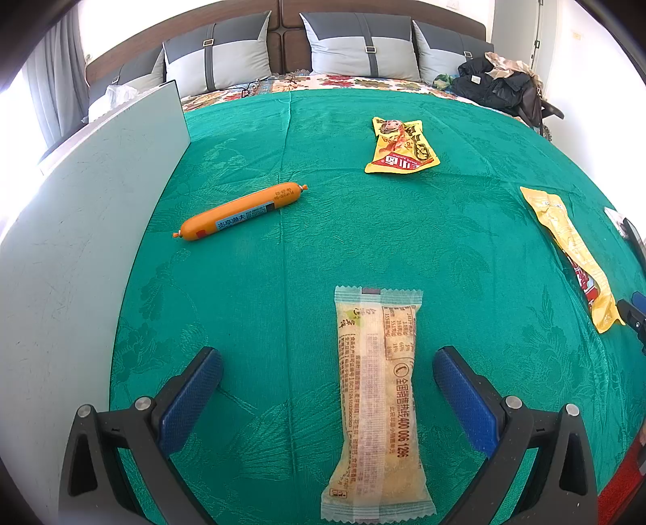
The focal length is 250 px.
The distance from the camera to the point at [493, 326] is 11.8 cm.
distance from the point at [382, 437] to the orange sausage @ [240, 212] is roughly 15.3 cm
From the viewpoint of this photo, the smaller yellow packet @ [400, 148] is 20.9 cm away.
